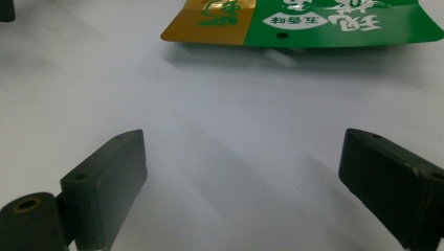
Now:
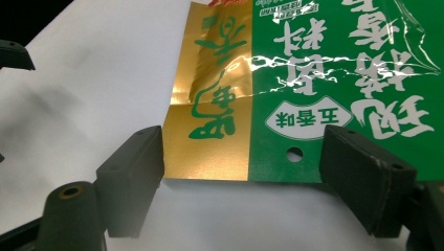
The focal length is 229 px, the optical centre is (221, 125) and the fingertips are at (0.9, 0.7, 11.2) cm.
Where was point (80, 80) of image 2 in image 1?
out of view
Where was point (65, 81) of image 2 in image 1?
out of view
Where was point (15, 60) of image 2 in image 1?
out of view
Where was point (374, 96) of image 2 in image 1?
[345, 14]
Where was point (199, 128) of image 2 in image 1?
[207, 20]
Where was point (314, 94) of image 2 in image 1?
[303, 10]
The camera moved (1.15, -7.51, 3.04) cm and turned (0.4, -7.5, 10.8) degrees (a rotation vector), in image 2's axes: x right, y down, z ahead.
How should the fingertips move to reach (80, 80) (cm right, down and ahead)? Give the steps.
Same point in image 1: out of view, so can't triangulate
Depth ≈ 22.7 cm
Right of the camera ≈ -14.2 cm
Down from the camera ≈ -4.5 cm
From the fingertips = (right, down, depth) - fingertips = (-14.2, -4.5, 22.7) - (0.9, 0.7, 11.2) = (-15.1, -5.2, 11.5) cm
Would closing now pinch that exact spot? no
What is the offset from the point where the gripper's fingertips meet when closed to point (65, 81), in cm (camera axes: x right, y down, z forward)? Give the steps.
Same point in image 1: out of view, so can't triangulate
Depth ≈ 23.6 cm
Right of the camera ≈ -16.3 cm
Down from the camera ≈ -4.6 cm
From the fingertips = (right, down, depth) - fingertips = (-16.3, -4.6, 23.6) - (0.9, 0.7, 11.2) = (-17.2, -5.3, 12.4) cm
Would closing now pinch that exact spot? no
